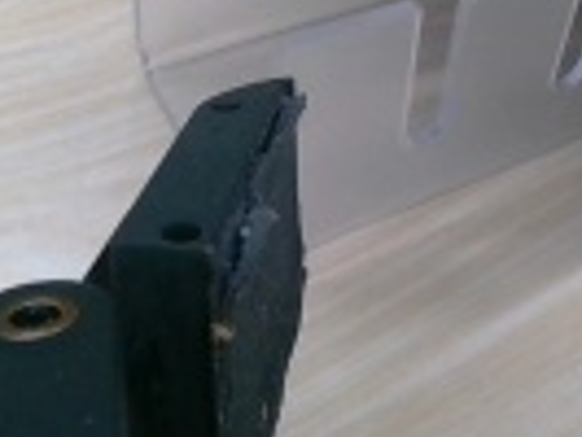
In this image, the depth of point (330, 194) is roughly 0.199 m.
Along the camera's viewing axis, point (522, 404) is 0.195 m out.
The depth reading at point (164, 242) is 0.076 m.
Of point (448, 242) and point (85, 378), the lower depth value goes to point (85, 378).
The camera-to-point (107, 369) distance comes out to 0.067 m.
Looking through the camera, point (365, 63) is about 0.168 m away.
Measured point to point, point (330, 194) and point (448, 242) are 0.035 m apart.
